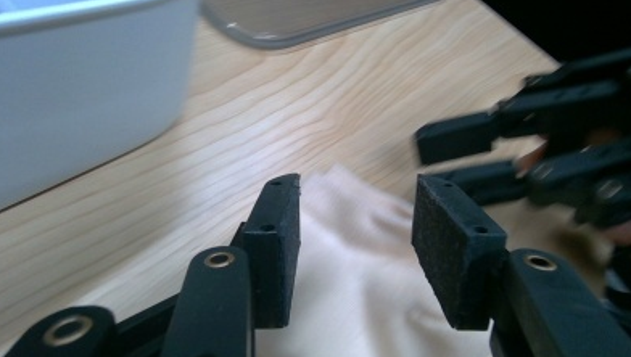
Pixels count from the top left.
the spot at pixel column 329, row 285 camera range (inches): 6.1
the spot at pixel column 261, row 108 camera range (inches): 7.9
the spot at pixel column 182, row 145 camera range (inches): 6.7
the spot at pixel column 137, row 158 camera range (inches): 6.2
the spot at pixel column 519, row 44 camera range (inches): 15.5
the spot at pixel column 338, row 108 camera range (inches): 8.8
